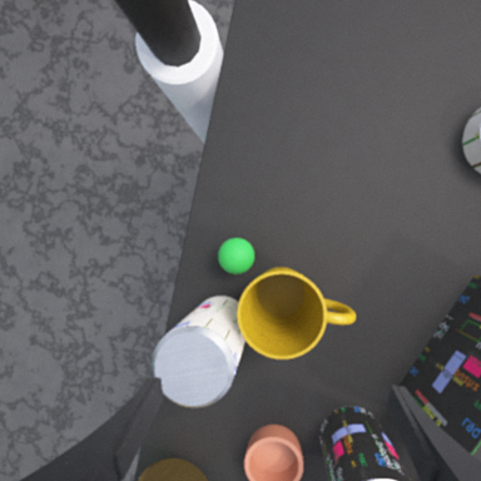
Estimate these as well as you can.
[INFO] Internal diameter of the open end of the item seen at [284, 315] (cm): 7.0
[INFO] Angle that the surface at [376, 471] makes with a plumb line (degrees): 0
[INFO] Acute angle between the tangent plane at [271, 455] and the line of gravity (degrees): 90
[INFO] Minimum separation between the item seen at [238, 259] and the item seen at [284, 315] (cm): 1.5
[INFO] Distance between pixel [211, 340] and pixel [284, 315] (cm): 13.4
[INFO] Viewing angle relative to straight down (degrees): 8
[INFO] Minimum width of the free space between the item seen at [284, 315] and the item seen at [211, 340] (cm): 0.9
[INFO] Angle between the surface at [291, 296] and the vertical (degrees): 90
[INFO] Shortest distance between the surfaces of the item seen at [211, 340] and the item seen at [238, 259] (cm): 3.1
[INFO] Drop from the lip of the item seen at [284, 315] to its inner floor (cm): 9.6
